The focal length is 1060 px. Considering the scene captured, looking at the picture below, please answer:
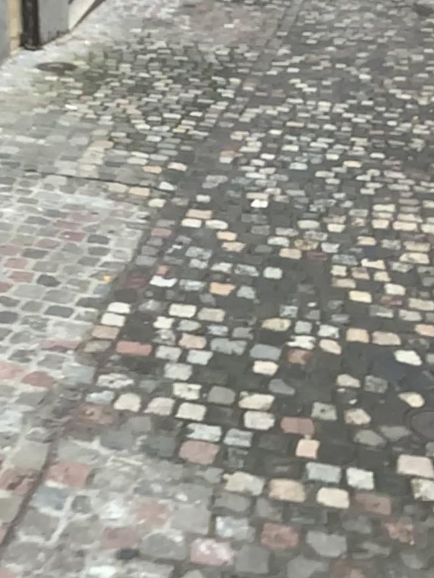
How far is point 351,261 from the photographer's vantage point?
4062 mm

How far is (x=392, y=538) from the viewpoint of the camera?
2577 millimetres

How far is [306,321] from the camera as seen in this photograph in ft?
11.8

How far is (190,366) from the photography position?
325 centimetres

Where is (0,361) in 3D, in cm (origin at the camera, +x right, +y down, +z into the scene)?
(-65, 22, 316)

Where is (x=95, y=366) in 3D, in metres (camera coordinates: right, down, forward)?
(-0.37, 0.23, 3.19)

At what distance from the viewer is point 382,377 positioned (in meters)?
3.29

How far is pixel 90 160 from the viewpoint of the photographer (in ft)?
16.0

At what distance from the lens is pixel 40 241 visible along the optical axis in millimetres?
4005

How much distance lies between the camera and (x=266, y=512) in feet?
8.60

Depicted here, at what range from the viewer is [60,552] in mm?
2418
